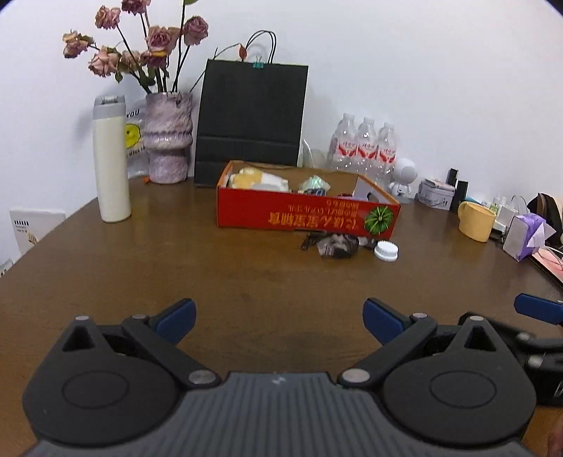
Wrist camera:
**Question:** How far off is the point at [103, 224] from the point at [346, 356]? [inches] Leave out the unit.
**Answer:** 17.6

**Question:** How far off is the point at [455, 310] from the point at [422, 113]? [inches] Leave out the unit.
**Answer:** 25.9

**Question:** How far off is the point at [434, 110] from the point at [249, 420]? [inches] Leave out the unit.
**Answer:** 36.2

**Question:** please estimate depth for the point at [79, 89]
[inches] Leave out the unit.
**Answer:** 22.0

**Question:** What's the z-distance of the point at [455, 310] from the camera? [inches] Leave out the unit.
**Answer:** 11.6

